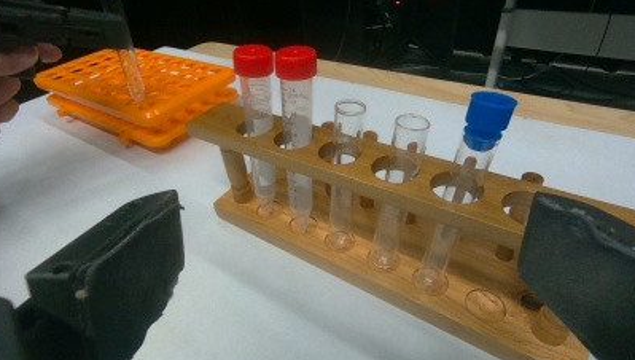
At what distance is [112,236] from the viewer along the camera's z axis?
0.064m

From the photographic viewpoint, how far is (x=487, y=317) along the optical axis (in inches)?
7.03

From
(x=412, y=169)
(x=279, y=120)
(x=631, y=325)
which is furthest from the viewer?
(x=279, y=120)

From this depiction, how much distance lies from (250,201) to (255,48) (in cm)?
11.9

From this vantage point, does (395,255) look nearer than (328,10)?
Yes

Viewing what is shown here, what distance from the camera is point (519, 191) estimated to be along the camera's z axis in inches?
5.83

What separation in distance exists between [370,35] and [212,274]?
173.7 cm

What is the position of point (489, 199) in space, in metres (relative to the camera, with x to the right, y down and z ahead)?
(0.072, 0.008, 0.145)

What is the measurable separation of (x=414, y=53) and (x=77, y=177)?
2114 millimetres

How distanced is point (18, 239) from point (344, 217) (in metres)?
0.265

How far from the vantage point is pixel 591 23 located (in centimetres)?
131.7

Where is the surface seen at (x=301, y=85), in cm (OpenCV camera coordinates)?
(-0.8, -4.7, 17.1)

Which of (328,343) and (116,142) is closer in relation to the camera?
(328,343)

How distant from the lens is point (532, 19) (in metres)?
1.409

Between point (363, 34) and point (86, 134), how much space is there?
1459 millimetres

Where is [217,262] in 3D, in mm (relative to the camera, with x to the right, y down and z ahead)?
(-70, 57, 240)

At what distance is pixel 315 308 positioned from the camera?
0.207 metres

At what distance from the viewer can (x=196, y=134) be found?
218mm

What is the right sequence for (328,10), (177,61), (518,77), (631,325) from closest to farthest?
(631,325)
(177,61)
(328,10)
(518,77)

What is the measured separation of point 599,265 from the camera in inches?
2.58

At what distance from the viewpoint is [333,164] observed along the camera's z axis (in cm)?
17.3

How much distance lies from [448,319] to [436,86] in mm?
356

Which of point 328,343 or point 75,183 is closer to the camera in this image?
point 328,343
